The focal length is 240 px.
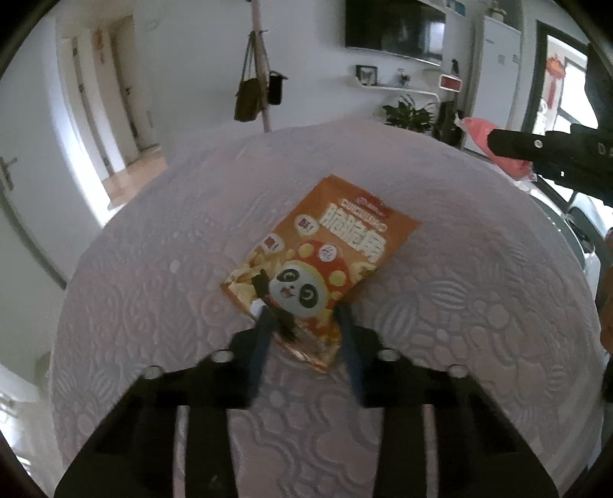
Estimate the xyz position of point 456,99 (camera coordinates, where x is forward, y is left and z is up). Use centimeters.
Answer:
(174.7, -159.8, 165.1)

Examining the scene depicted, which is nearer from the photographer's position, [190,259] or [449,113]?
[190,259]

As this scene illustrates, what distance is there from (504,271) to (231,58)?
1593mm

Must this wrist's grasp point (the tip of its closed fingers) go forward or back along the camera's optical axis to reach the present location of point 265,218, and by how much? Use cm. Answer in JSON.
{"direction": "forward", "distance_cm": 5.5}

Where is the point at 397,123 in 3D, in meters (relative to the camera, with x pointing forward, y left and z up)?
(1.620, -0.740, 1.068)

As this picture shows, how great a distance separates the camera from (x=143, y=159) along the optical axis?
85.25 inches

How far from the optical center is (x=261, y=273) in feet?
0.454

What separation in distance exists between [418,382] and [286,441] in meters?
0.070

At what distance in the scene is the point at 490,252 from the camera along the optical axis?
0.159m

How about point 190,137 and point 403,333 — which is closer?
point 403,333

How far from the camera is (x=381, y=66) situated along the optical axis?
4.462 feet

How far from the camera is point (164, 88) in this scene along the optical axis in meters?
0.969

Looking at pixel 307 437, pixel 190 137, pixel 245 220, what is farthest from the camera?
pixel 190 137

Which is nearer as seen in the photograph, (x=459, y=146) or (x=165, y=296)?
(x=165, y=296)

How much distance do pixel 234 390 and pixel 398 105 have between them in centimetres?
224.8

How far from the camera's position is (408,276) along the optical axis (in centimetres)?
15.2

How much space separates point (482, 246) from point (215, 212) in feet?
0.766

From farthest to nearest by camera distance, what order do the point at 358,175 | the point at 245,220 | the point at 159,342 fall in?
the point at 358,175 → the point at 245,220 → the point at 159,342

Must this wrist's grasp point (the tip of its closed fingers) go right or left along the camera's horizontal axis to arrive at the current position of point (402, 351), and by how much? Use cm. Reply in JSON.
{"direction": "right", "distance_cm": 5.5}

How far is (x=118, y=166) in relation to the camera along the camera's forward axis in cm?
203.1

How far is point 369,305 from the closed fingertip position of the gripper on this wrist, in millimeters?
40

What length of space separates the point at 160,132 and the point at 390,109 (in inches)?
67.47

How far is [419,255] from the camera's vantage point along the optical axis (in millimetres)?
162

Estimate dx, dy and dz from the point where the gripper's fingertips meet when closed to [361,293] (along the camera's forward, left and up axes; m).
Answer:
(0.015, -0.034, 0.010)

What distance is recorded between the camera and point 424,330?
0.416 ft

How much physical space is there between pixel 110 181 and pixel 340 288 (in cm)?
307.1

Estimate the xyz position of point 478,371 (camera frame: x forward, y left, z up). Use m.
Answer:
(0.104, -0.106, -0.073)
